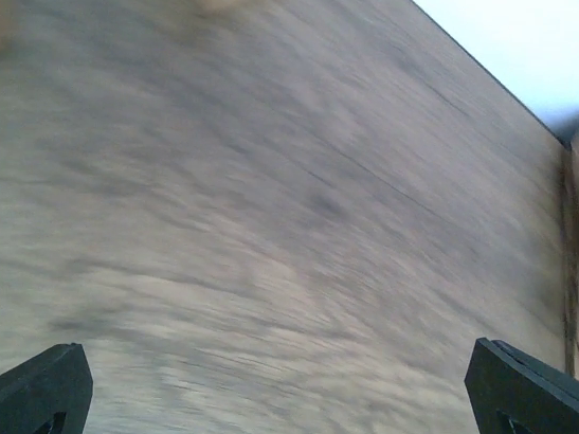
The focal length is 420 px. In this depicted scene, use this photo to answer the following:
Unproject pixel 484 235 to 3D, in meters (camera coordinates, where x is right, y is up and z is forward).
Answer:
(0.192, -0.018, 0.414)

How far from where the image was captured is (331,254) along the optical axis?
0.30m

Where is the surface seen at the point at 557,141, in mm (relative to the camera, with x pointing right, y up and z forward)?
(360, 102, 563)

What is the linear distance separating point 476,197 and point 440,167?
5.6 cm

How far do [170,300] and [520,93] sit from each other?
537 millimetres

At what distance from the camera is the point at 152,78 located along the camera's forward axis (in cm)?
25.9

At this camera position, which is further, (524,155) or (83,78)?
(524,155)

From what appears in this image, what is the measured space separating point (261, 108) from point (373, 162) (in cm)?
10.9

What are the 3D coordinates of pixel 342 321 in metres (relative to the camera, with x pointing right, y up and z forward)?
(0.037, -0.074, 0.295)

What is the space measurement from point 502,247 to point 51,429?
0.44m

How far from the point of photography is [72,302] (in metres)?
0.20

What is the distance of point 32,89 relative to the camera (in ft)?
0.72

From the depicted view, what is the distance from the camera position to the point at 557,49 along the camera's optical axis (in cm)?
48.9

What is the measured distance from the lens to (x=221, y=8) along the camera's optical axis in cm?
29.9

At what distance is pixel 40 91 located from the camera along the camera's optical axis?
220 millimetres

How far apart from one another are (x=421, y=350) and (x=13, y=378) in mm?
311

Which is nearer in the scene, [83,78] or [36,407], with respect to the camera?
[36,407]

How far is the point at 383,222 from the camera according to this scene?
0.34 m

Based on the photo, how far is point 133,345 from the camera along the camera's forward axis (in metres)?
0.22

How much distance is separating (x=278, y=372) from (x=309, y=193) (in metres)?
0.13

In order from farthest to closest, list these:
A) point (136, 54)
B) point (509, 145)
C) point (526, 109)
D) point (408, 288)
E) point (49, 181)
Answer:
point (526, 109)
point (509, 145)
point (408, 288)
point (136, 54)
point (49, 181)

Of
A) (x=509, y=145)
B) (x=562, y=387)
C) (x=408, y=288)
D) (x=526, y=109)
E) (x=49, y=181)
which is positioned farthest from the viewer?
(x=526, y=109)

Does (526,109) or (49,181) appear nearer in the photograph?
(49,181)
